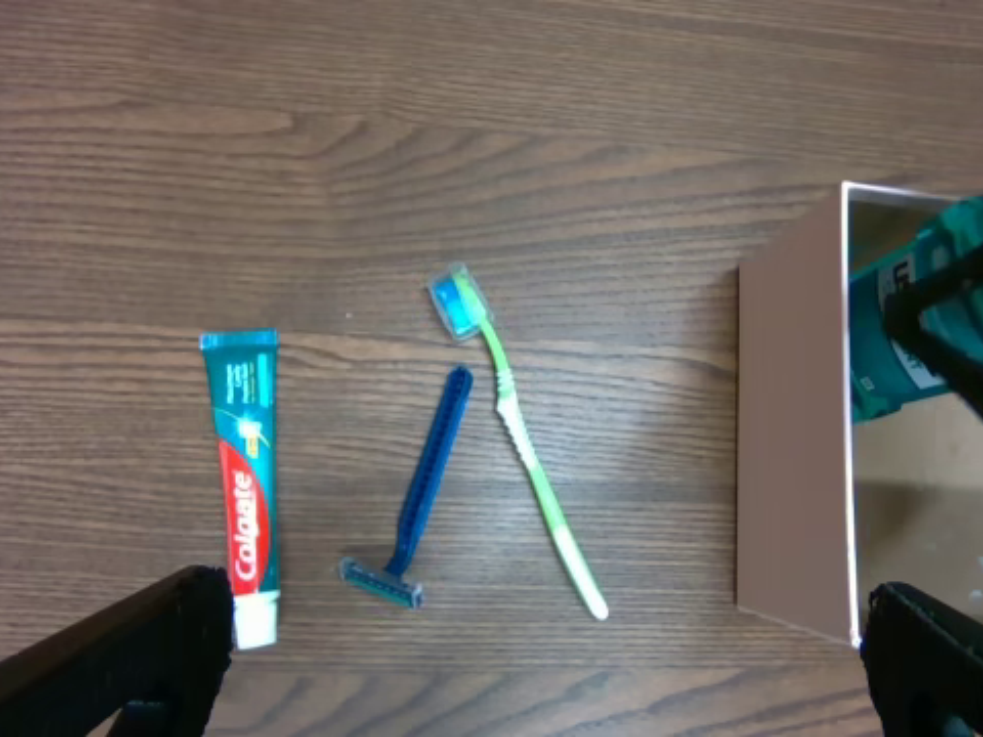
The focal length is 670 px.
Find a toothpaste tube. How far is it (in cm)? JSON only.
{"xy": [240, 355], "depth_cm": 31.8}
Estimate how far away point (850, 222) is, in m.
0.304
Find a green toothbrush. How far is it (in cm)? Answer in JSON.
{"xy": [457, 297], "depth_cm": 33.6}
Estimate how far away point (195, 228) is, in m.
0.336
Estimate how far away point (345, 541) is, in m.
0.316
